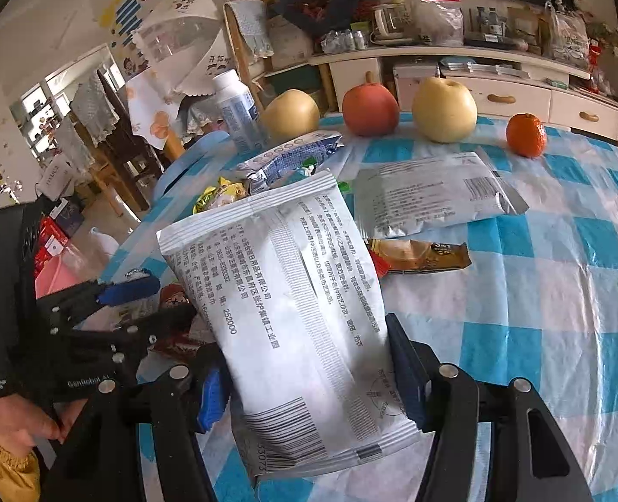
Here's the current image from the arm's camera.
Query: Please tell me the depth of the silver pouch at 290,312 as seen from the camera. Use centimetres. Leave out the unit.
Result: 9.4
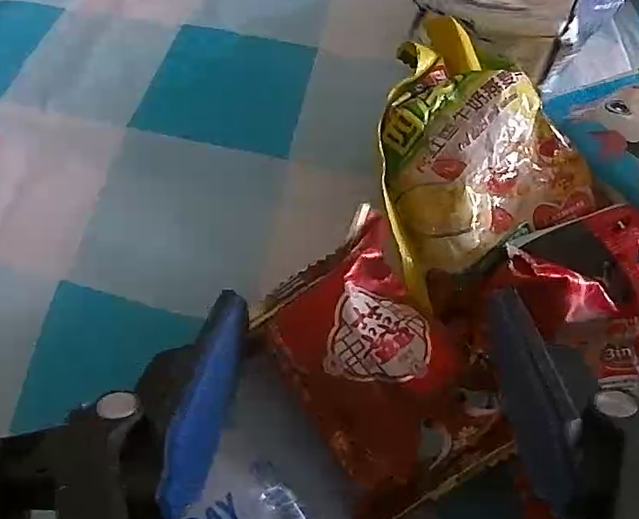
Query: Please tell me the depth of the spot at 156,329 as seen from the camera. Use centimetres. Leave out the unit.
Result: 13.8
